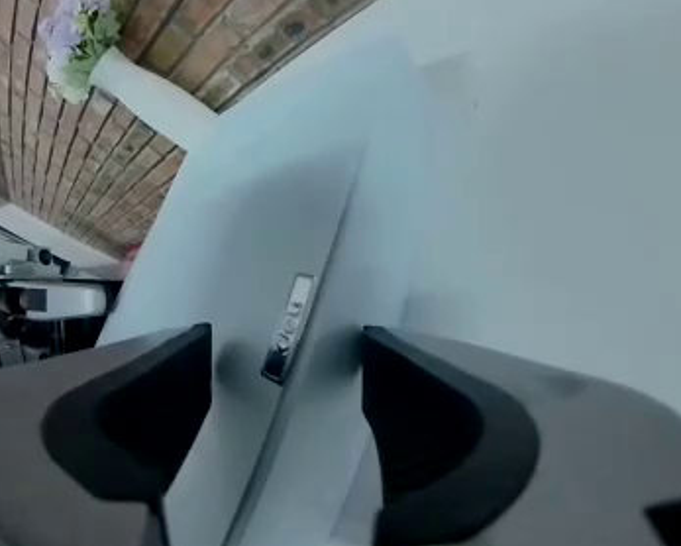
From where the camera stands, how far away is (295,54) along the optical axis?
1.227 ft

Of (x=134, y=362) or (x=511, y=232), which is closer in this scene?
(x=134, y=362)

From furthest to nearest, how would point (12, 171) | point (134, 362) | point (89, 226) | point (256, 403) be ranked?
point (89, 226), point (12, 171), point (256, 403), point (134, 362)

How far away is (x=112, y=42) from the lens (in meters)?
0.292

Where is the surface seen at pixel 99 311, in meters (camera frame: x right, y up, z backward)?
(-0.184, -0.041, -0.192)

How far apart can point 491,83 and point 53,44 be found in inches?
22.40

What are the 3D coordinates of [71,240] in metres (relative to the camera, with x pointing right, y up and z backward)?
(-1.884, 0.114, -1.603)

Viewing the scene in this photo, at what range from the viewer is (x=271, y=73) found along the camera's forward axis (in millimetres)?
411

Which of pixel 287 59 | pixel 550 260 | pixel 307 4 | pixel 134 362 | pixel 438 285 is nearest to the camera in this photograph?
pixel 134 362

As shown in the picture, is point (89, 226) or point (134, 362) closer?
point (134, 362)

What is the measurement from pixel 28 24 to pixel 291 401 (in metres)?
0.797

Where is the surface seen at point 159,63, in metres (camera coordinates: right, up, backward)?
(-0.322, 0.366, -0.381)

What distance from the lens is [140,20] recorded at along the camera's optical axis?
296 millimetres

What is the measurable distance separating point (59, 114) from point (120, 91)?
1.368 feet

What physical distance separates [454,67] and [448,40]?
0.040m

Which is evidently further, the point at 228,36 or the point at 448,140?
the point at 228,36

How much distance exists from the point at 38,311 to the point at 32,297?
13mm

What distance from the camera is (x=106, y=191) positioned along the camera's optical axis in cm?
87.3

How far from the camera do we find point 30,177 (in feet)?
2.811

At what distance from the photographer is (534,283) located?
132 mm

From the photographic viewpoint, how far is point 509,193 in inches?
5.84

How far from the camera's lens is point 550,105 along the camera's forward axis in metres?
0.141

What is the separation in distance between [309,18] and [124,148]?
638mm
